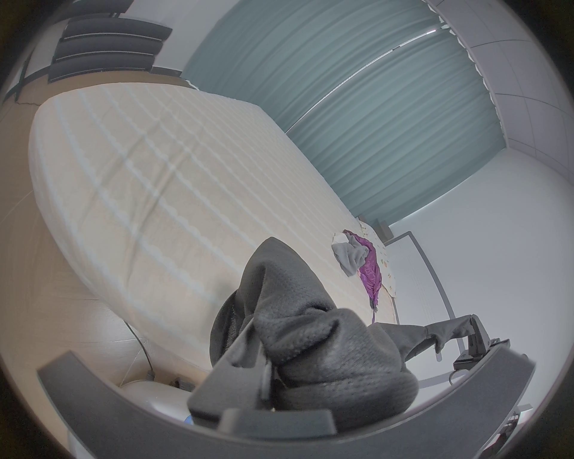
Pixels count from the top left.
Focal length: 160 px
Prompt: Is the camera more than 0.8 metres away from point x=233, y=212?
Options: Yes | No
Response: No

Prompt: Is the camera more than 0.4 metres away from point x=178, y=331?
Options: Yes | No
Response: No

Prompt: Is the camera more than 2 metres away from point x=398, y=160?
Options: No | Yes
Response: No

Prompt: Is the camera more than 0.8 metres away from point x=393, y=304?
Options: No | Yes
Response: Yes

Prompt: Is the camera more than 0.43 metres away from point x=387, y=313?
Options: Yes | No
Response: Yes

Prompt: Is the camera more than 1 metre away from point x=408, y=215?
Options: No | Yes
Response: Yes

